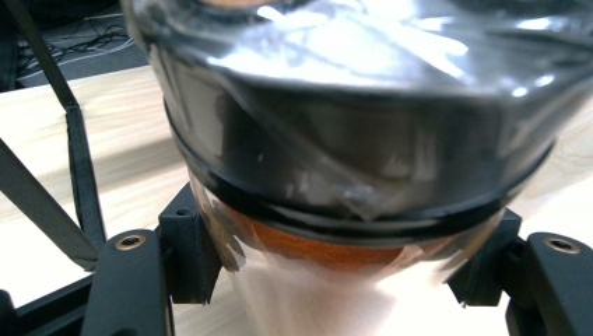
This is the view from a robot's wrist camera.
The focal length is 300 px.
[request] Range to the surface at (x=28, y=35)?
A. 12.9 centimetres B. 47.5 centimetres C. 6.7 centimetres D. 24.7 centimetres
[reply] D. 24.7 centimetres
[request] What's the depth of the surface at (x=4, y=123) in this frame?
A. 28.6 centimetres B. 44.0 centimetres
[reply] A. 28.6 centimetres
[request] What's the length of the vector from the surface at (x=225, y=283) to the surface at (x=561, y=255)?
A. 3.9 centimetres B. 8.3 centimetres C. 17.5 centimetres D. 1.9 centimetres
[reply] C. 17.5 centimetres
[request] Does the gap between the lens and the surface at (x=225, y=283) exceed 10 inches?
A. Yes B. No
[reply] B. No
